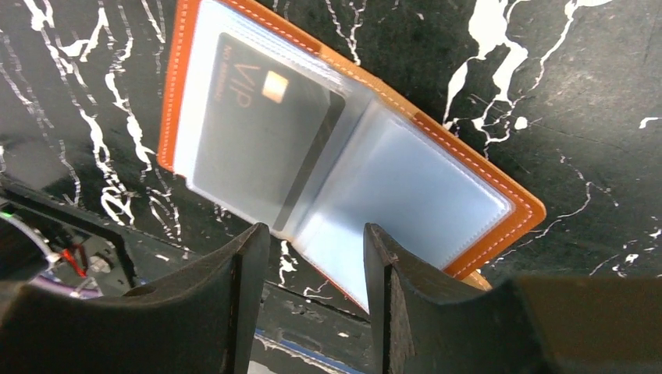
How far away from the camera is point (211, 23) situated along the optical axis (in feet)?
0.411

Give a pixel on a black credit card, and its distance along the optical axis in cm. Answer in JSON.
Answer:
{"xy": [250, 132], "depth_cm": 14.6}

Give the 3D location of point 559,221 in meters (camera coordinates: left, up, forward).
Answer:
(-0.091, -0.012, 0.134)

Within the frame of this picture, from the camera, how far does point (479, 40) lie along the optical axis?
109 mm

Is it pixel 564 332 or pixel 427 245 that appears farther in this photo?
pixel 427 245

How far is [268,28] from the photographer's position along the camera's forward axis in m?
0.123

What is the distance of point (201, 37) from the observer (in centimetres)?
12.9

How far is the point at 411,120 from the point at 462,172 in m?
0.026

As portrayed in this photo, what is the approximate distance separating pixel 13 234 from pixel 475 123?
34.8cm

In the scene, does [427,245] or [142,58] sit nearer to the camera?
[427,245]

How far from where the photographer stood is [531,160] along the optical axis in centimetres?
12.5

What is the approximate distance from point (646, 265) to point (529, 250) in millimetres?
41

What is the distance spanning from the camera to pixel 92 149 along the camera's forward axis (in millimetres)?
213

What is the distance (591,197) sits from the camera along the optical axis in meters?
0.125

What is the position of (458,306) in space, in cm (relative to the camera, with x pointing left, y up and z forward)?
(-1.6, -1.5, 4.4)

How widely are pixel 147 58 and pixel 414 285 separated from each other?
0.518ft

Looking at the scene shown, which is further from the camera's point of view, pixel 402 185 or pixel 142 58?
pixel 142 58

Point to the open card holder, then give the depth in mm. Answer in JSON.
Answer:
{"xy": [438, 187], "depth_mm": 123}

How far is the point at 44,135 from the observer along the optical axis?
0.222 m
